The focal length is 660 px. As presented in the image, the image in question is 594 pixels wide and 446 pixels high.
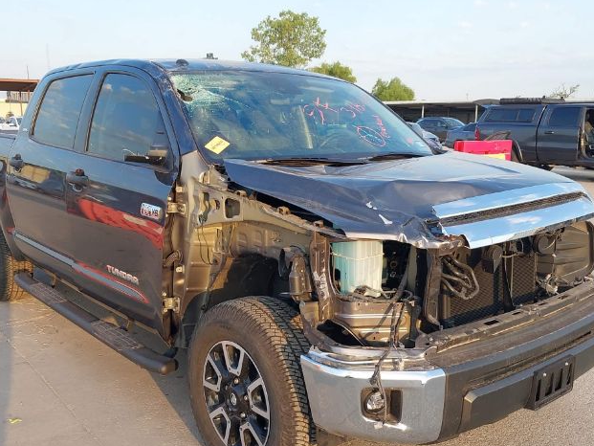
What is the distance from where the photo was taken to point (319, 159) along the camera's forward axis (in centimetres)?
349

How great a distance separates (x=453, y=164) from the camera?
11.5 feet

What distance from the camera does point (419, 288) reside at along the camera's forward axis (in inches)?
111

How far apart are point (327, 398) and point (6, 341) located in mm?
3311

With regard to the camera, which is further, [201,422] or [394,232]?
[201,422]

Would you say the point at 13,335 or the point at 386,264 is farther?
the point at 13,335

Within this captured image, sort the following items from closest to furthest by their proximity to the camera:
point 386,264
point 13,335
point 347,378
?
point 347,378
point 386,264
point 13,335

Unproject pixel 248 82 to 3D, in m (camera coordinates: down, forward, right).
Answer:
(-0.83, 3.98, -0.29)

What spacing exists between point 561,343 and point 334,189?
1238 millimetres

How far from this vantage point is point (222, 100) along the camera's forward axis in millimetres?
3730

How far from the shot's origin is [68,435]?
3482 millimetres

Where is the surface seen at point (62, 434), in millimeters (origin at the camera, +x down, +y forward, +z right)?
(1127, 3502, -1252)

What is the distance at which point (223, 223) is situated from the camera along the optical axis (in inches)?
126

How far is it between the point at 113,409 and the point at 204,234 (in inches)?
50.8

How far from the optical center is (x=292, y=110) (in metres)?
3.92

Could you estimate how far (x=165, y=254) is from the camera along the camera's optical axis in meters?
3.37

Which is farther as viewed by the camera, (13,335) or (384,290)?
(13,335)

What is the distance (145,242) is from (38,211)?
5.19 ft

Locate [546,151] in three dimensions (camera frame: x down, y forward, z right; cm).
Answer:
(-170, 1576, 598)

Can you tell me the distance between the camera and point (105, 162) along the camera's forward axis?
389cm

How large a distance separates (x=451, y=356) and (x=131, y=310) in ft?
6.54

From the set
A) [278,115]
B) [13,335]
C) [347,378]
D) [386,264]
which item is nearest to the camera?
[347,378]

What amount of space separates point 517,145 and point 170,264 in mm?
14167
